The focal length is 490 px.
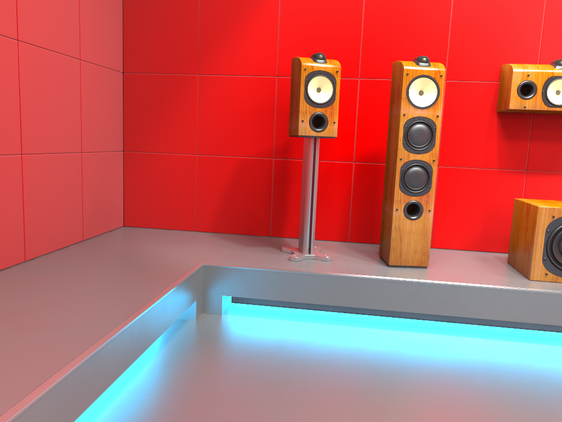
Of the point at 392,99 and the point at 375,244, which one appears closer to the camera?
the point at 392,99

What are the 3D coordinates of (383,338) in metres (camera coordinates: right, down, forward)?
(0.46, 0.57, 2.20)

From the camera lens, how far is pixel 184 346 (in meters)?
2.02

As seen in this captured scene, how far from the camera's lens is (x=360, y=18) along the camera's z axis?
113 inches

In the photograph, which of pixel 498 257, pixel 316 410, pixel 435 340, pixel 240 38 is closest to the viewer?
pixel 316 410

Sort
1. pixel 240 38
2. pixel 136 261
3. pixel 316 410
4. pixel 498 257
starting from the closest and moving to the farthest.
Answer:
pixel 316 410 < pixel 136 261 < pixel 498 257 < pixel 240 38

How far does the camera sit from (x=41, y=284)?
1.96 metres

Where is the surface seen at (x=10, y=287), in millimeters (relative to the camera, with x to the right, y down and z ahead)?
(-1063, 299, 1913)

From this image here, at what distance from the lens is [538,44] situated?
2.75m

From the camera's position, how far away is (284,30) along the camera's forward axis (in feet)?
9.65

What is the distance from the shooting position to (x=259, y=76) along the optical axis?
300 cm

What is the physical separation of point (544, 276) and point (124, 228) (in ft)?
8.08

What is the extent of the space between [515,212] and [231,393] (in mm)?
1805

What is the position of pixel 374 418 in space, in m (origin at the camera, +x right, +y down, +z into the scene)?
(0.30, 0.66, 1.55)

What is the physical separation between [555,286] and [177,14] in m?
2.59

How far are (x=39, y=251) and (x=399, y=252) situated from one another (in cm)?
179

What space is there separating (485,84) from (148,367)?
2.35 m

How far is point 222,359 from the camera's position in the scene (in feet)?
6.30

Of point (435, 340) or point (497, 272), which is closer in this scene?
point (435, 340)

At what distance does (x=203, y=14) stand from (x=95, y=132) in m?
0.98

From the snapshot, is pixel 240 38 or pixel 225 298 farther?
pixel 240 38

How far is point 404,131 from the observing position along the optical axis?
7.80ft

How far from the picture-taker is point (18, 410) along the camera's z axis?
1068 mm
